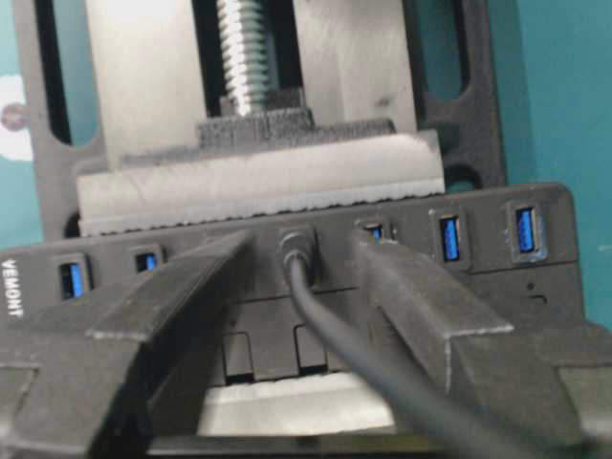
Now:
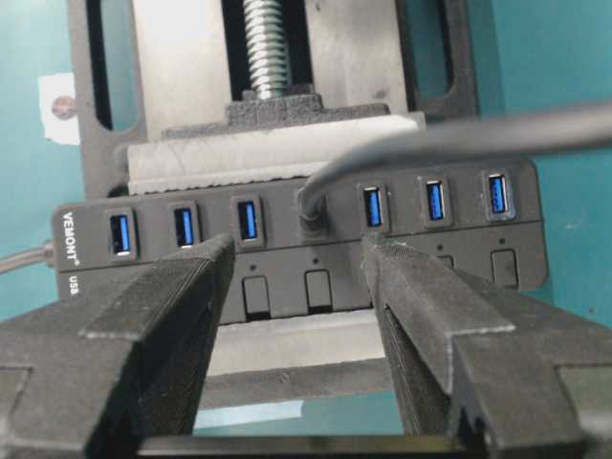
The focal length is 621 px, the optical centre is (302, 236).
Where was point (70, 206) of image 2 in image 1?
[10, 252]
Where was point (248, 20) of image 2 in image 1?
[221, 16]
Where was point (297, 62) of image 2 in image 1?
[285, 59]
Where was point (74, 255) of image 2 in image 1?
[17, 311]
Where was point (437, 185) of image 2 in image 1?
[453, 221]
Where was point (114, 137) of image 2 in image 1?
[71, 153]
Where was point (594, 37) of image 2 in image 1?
out of view
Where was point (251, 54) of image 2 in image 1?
[226, 57]
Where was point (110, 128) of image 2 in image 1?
[67, 141]
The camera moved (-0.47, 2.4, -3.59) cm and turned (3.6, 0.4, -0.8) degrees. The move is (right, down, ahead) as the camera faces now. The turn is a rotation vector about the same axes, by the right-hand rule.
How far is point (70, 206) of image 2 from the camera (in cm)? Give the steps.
Match in image 1: (10, 252)
Lens distortion: small
Without the rotation = (10, 252) rotated by (-3.6, -0.4, 0.8) degrees = (3, 287)
Shift in y = 287 - 206 = 81 px
Pixels from centre = 287 - 236 = 51 px
Depth = (focal length × move down - pixels from centre × move ahead) / shift = (621 × 2.4 - 51 × (-3.59)) / 81 = (1490.4 - (-183.09)) / 81 = 1673.49 / 81 = 20.7 cm
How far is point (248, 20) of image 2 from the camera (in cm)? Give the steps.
Match in image 1: (221, 16)
Lens distortion: small
Without the rotation = (221, 16) rotated by (-3.6, -0.4, 0.8) degrees = (221, 58)
Shift in y = 58 - 20 = 38 px
Pixels from centre = 58 - 236 = -178 px
Depth = (focal length × move down - pixels from centre × move ahead) / shift = (621 × 2.4 - (-178) × (-3.59)) / 38 = (1490.4 - 639.02) / 38 = 851.38 / 38 = 22.4 cm
